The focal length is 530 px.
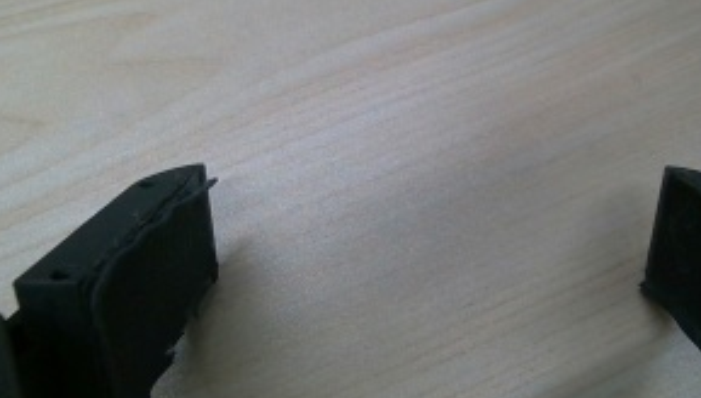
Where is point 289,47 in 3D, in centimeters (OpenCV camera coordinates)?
(-1.5, -3.7, 12.9)

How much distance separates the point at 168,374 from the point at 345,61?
7.7cm

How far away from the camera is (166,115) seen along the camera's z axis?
0.122 m

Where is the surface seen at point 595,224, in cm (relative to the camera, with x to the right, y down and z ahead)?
(5.0, 0.5, 10.5)

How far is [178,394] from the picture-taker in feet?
0.318

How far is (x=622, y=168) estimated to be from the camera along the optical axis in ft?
0.359

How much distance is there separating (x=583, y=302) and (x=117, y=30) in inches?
4.93

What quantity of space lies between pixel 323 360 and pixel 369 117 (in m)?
0.053

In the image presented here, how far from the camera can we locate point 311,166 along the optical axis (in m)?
0.115

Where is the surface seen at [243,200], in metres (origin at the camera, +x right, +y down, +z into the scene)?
(-0.022, 0.000, 0.112)

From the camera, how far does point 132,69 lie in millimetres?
128

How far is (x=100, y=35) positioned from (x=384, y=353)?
0.340ft

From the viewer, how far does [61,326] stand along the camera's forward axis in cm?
6.2

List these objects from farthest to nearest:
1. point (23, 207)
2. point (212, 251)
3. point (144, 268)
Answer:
point (23, 207) → point (212, 251) → point (144, 268)

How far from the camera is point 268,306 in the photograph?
10.2 centimetres

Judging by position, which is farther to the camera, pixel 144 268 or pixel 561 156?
pixel 561 156

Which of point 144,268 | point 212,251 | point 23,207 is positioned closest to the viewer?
point 144,268

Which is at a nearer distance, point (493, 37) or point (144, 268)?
point (144, 268)

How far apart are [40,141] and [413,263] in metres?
0.087

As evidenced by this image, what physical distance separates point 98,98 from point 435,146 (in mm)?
79

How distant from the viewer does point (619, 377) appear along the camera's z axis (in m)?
0.093

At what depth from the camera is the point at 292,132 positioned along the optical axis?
0.118m

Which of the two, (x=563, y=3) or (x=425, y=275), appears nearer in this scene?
(x=425, y=275)
